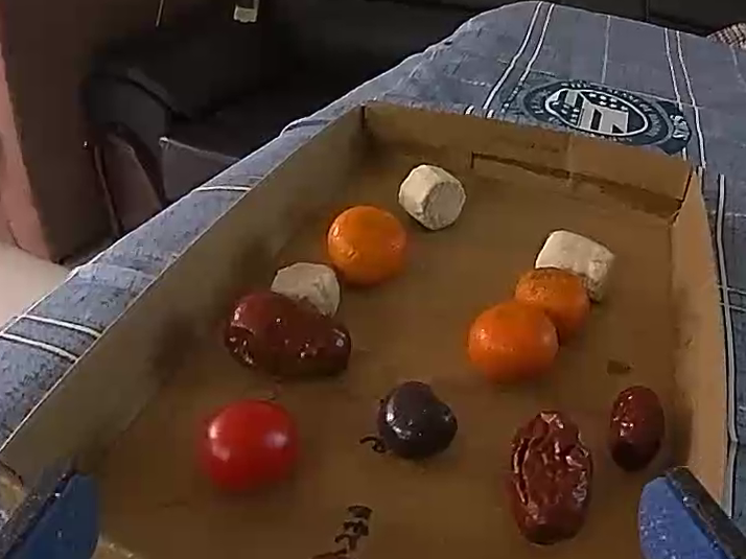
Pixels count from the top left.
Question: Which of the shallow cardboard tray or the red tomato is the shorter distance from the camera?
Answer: The red tomato.

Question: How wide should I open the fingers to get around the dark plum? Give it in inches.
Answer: About 1.1 inches.

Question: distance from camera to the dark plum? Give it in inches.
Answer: About 8.1 inches.

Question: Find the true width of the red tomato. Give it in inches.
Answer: About 1.3 inches.

